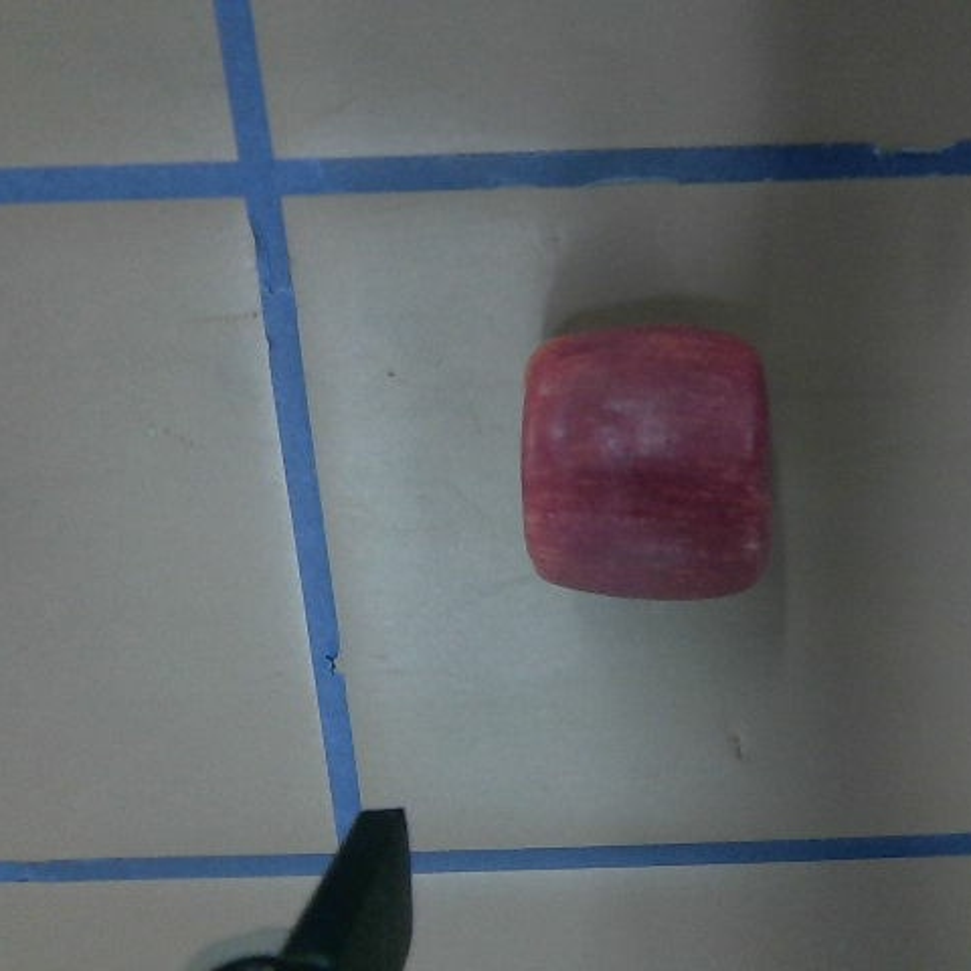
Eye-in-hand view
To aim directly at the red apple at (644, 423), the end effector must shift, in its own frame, up.
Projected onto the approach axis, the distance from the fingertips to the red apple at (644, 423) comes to 0.081 m.
